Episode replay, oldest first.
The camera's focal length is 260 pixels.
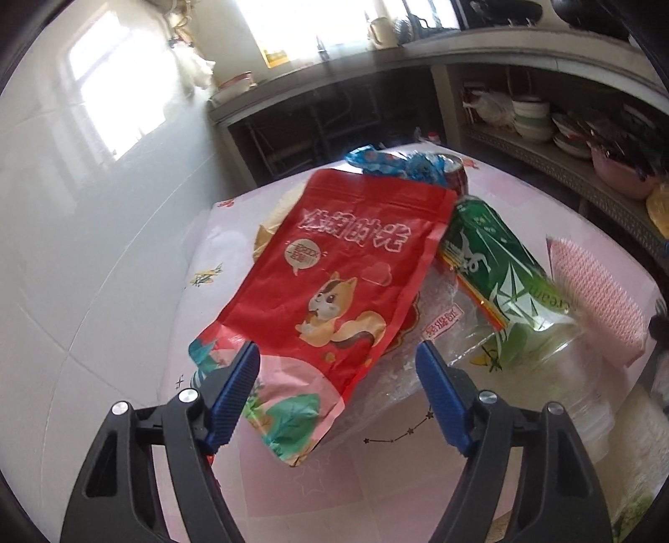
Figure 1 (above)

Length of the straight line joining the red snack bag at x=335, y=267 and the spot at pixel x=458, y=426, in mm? 138 mm
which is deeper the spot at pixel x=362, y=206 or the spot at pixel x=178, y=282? the spot at pixel x=178, y=282
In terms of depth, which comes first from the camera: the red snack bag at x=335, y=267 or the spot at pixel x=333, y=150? the red snack bag at x=335, y=267
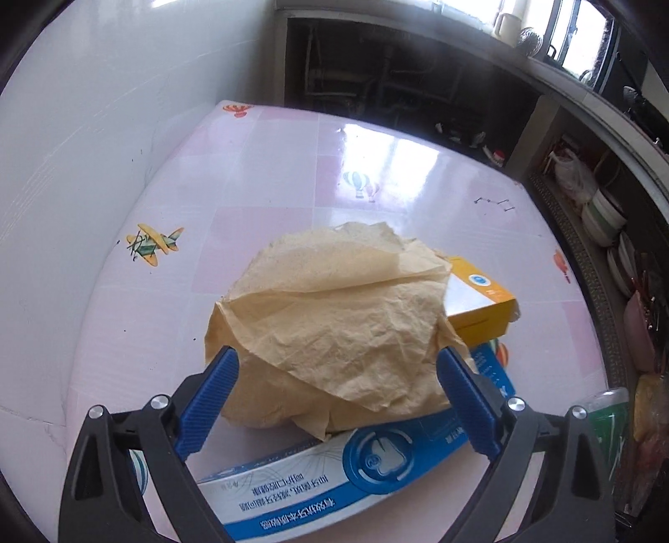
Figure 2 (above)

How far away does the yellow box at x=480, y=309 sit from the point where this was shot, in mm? 137 mm
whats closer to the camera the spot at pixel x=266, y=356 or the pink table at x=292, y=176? the spot at pixel x=266, y=356
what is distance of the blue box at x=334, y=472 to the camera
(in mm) 105 mm
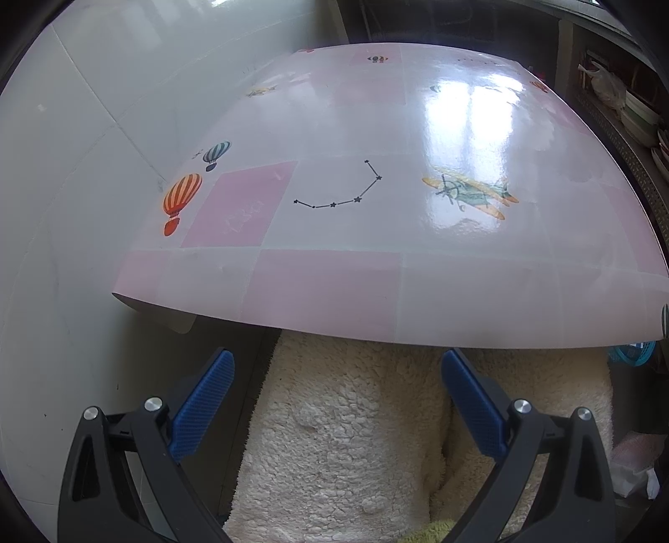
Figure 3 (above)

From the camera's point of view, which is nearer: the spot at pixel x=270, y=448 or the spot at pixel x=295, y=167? the spot at pixel x=270, y=448
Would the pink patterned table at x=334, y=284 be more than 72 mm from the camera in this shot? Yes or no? yes
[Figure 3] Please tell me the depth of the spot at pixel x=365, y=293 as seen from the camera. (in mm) 146 mm
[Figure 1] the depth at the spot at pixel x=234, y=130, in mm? 1027 mm
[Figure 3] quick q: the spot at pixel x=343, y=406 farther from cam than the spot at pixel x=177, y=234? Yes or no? no
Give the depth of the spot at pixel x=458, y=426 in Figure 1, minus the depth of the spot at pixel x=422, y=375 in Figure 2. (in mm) -51 mm
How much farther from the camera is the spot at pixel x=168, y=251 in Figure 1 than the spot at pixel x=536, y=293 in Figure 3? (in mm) 289 mm
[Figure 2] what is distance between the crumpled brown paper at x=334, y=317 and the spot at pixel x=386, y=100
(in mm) 1351 mm
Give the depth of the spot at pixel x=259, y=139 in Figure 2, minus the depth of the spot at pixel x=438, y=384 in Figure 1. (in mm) 221 mm
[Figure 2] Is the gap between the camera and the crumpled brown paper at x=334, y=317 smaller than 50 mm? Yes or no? no
